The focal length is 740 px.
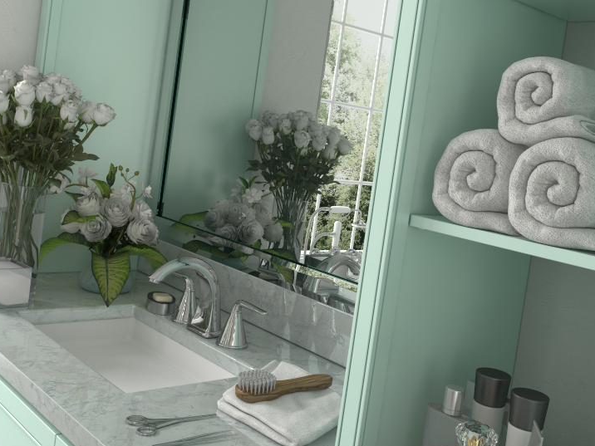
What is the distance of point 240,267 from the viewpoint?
2168 mm

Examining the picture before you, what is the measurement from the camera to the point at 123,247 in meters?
2.28

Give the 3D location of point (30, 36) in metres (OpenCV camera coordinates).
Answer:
(-0.83, -0.58, 2.27)

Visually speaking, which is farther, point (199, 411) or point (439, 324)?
point (199, 411)

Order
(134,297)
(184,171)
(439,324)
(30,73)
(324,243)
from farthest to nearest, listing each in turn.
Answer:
(184,171) > (134,297) > (30,73) > (324,243) > (439,324)

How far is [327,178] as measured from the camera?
192 centimetres

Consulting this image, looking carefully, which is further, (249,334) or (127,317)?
(127,317)

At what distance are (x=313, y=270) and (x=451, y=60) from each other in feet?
2.80

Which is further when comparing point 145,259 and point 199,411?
point 145,259

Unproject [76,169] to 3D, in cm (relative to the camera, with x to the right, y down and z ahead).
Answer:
(-72, -18, 240)

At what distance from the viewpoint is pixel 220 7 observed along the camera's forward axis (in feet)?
7.55

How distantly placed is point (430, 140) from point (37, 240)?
135cm

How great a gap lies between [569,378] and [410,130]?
61 centimetres

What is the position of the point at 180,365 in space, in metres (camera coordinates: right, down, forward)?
(-0.31, 0.38, 1.99)

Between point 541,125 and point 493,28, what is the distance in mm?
303

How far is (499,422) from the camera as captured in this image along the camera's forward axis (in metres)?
1.23

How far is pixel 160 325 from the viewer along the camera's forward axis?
2064 mm

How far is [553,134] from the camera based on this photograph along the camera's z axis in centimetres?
104

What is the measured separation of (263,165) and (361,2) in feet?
1.81

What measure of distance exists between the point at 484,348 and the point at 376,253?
37 centimetres

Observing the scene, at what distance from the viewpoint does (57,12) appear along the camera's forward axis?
2249mm

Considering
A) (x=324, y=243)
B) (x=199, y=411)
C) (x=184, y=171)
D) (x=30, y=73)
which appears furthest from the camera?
(x=184, y=171)

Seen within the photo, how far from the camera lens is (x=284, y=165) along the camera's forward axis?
205cm
